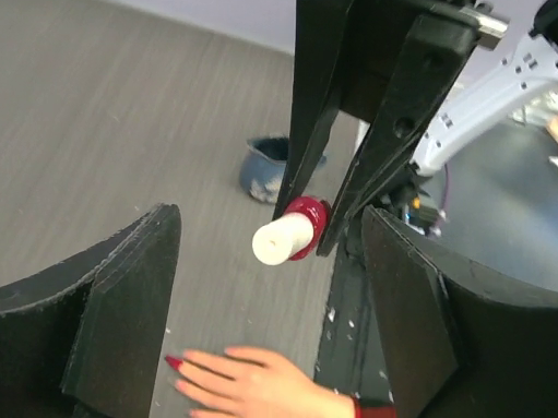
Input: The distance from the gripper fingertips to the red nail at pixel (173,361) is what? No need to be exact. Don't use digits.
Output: Forty-five centimetres.
